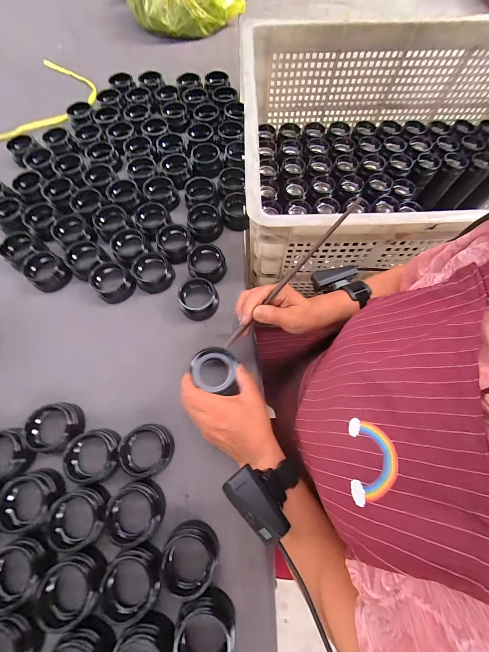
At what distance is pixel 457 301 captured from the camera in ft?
0.69

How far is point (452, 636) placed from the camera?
14.6 centimetres

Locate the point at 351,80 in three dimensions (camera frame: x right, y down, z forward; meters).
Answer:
(0.266, -0.610, 0.635)

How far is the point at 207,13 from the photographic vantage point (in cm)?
73.8

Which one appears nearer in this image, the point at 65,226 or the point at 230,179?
the point at 65,226

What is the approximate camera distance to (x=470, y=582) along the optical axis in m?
0.14

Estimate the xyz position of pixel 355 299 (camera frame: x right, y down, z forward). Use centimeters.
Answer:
(16.5, -3.9, 38.0)

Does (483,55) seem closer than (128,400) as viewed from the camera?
No

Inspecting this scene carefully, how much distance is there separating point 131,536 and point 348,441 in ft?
0.96

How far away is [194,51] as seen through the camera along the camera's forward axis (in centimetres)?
80.5

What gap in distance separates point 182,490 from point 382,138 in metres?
0.94

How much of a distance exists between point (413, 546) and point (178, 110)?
86.0 cm

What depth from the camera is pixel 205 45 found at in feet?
2.61

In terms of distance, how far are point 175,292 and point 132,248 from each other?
0.12 meters

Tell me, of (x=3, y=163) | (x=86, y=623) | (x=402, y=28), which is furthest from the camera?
(x=3, y=163)

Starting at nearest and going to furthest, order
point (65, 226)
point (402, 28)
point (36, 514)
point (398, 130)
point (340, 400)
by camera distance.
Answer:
point (340, 400) → point (36, 514) → point (65, 226) → point (402, 28) → point (398, 130)

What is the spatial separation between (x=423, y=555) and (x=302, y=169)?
0.77m

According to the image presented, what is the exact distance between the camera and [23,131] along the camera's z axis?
621 millimetres

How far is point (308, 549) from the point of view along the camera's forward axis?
10.12 inches

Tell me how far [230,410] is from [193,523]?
15.6 centimetres

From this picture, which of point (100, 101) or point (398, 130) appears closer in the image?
point (100, 101)

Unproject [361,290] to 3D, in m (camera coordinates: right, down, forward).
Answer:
(0.175, -0.053, 0.381)

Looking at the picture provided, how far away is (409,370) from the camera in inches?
8.30
